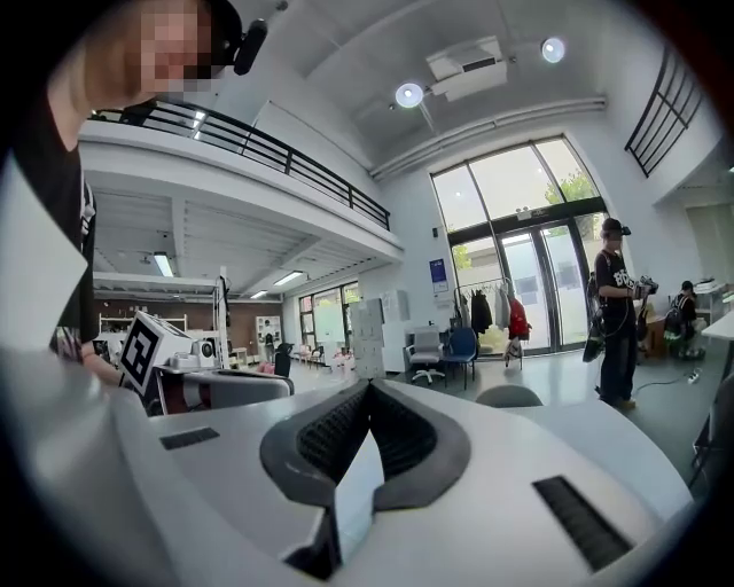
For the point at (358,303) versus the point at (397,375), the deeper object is the point at (358,303).
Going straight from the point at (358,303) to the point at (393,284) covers 0.91m.
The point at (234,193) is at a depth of 1.26m.
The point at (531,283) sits 2.53m from the camera.
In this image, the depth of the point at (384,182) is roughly 4.10m.
